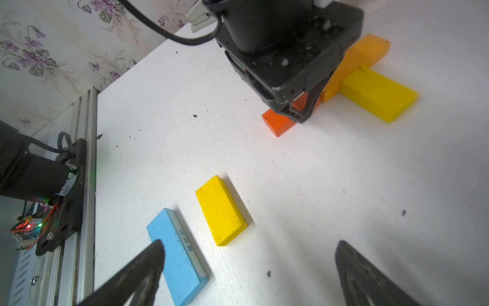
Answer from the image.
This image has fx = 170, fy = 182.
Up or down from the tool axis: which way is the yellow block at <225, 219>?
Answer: Move the gripper down.
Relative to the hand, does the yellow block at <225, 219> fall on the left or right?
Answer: Looks like left.
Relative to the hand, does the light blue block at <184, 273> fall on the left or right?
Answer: Looks like left.
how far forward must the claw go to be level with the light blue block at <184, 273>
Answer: Estimated 3.0 centimetres.
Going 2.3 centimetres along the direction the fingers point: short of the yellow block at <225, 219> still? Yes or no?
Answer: Yes.
